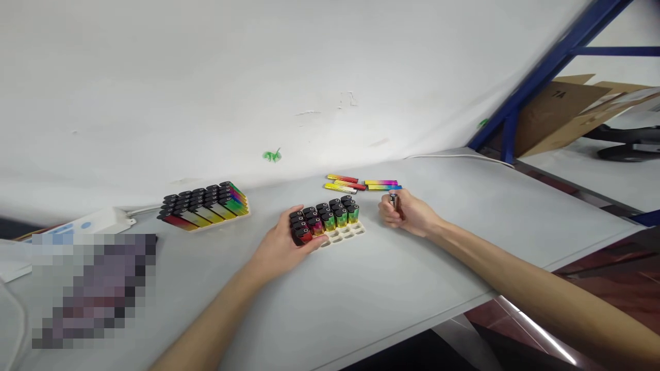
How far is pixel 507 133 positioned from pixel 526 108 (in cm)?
8.0

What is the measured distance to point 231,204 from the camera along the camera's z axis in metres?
0.30

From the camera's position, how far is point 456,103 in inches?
15.74

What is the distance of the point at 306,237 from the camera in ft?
0.82

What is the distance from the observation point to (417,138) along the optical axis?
1.519ft

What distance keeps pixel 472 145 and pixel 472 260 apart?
53.9cm

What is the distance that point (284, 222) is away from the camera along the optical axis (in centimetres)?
25.7

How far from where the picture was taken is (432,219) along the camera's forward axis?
25.0cm

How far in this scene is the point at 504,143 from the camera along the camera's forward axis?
47.6 centimetres

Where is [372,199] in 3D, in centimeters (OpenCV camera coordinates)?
(9.4, 4.2, 39.5)

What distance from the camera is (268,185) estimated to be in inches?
16.36

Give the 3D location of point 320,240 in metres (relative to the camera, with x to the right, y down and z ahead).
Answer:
(-0.020, 0.116, 0.264)

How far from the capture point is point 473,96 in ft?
1.28

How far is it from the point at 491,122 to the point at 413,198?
48.2 centimetres

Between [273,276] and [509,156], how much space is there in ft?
2.37

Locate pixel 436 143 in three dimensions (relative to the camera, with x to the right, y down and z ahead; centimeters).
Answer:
(31.8, -17.4, 50.6)
